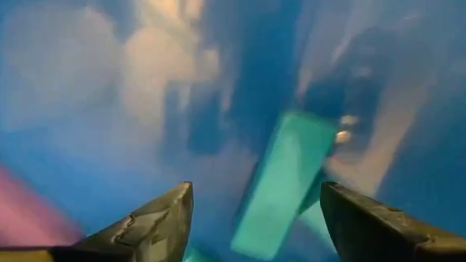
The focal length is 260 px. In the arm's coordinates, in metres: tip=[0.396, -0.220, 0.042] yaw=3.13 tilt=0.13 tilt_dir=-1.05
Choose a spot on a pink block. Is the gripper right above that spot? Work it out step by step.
Pink block: at (2, 195)
Spot straight below the gripper: (257, 167)
Gap right in the picture ~ -0.158 m
Gap up in the picture ~ -0.024 m
Picture right, in the arm's axes = (cos(yaw), sin(yaw)) = (cos(3.13), sin(3.13)) = (-1.000, 0.012)
Picture up, in the arm's axes = (-sin(yaw), cos(yaw)) = (-0.012, -1.000)
Move = gap right * picture right + gap up * picture up = -0.158 * (-1.000, 0.012) + (-0.024) * (-0.012, -1.000) = (0.158, 0.022) m
Target = tip + move = (0.396, -0.220) + (0.158, 0.022) = (0.554, -0.198) m
Distance to move = sqrt(0.158**2 + 0.022**2) = 0.160 m
Lined up (within 0.02 m)? 0.160 >= 0.02, so no
